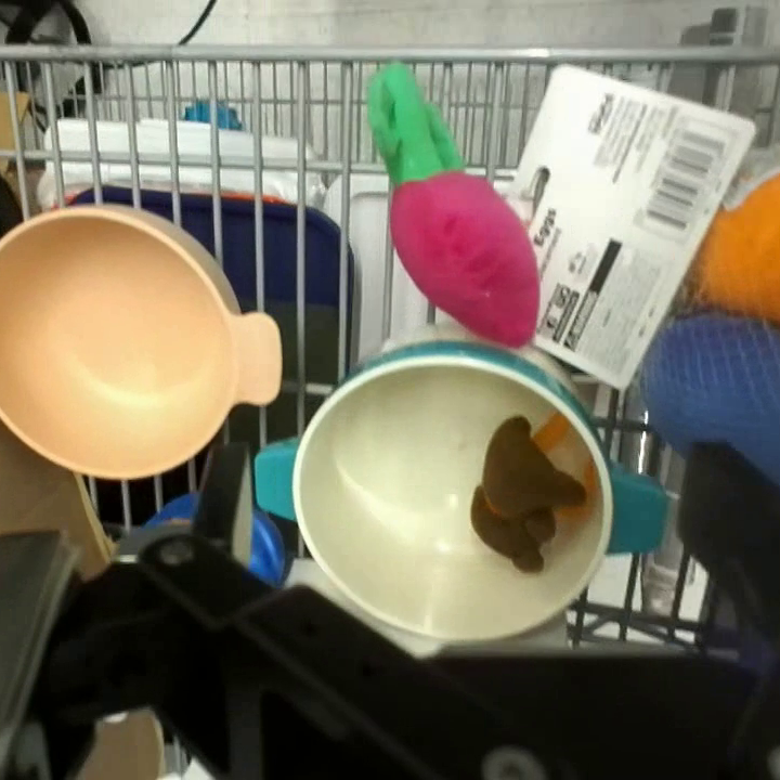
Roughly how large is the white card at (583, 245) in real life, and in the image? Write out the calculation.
Physical size ≈ 10.0 cm
Edges: (535, 343), (659, 94)
Apparent size = √((659 - 535)² + (343 - 94)²) = 278 px
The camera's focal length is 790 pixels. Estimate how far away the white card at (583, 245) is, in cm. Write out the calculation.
Depth = focal length × physical size / apparent size = 790 × 10.0 / 278 = 28.4 cm
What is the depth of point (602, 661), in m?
0.093
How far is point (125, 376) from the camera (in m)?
0.387
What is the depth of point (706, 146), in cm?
27.0
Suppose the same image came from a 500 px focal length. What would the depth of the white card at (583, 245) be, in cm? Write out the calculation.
Depth = focal length × physical size / apparent size = 500 × 10.0 / 278 = 18.0 cm
